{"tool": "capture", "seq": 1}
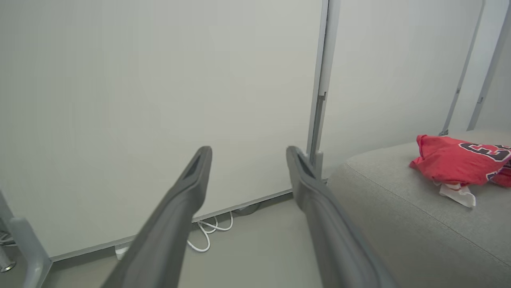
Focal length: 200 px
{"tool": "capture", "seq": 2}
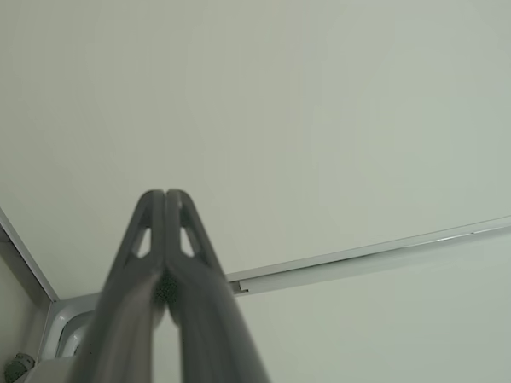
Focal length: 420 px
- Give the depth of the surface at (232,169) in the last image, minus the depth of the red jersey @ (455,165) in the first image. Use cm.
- 42.4cm
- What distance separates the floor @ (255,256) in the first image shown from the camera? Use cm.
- ~67.6cm
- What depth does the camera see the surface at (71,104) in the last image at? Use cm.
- ~67.2cm
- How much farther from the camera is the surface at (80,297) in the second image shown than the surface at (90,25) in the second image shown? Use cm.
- ~33.0cm
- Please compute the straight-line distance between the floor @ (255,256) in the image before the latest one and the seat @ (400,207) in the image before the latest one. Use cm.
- ~48.2cm
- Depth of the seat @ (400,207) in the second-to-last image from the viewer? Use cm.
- ~42.5cm
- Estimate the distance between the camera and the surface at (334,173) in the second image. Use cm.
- ~83.6cm
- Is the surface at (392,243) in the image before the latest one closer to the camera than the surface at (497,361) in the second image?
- Yes
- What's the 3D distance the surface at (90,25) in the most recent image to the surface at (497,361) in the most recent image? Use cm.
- ~129.3cm
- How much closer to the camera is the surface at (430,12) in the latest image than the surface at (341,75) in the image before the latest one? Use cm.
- 10.8cm
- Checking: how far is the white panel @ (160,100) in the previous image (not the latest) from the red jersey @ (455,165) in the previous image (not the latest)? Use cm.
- ~71.4cm
